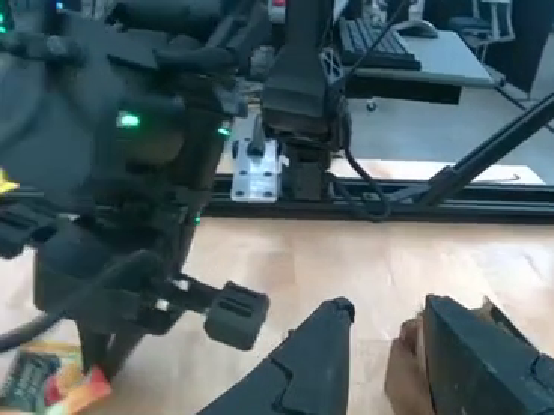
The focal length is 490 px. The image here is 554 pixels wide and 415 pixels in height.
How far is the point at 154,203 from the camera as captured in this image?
0.285 m

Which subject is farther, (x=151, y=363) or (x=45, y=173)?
(x=151, y=363)

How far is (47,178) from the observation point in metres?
0.223

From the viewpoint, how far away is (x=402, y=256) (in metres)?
0.490

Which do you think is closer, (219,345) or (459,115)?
(219,345)

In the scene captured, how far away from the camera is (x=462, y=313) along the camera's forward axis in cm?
9.0

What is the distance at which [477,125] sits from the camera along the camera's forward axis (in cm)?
333.7

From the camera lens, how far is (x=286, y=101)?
484 mm

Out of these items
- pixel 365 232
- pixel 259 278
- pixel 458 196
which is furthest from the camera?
pixel 458 196

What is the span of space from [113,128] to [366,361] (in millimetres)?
251

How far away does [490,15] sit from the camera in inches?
159.59

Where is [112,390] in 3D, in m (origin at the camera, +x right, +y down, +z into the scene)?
(-0.110, 0.124, 0.339)

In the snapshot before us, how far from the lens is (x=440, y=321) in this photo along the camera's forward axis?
0.086 metres

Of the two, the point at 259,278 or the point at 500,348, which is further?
the point at 259,278

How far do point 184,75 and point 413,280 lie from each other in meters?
0.303

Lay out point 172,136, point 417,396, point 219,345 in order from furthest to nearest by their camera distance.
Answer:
point 219,345 > point 417,396 > point 172,136

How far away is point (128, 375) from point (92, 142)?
0.662ft

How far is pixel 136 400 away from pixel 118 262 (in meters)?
0.119

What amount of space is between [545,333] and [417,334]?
17.5 centimetres

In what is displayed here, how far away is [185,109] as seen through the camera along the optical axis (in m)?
0.261

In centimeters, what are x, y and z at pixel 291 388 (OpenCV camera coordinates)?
(0.2, 2.4, 6.4)

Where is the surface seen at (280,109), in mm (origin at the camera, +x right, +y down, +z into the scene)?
(5, -97, 489)

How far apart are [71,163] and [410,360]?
0.222 meters
